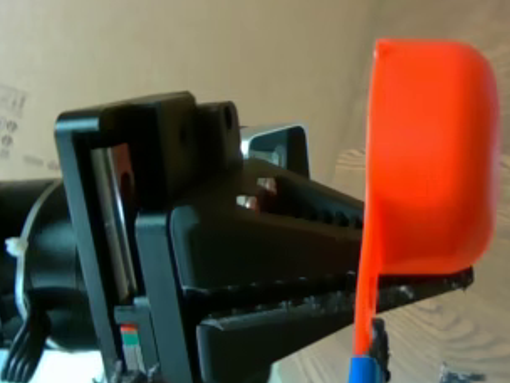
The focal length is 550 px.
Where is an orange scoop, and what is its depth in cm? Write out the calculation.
Position in the image: (433, 99)
Opposite edges: (366, 196), (495, 204)
Span in pixels = √((495 − 366)² + (204 − 196)²) = 129 px
Physical span ≈ 3.0 cm
Distance = focal length × physical span ÷ span in pixels = 550 × 3.0 ÷ 129 = 12.8 cm
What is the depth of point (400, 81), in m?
0.120
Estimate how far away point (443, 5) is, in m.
0.745
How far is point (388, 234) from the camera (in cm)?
12.3
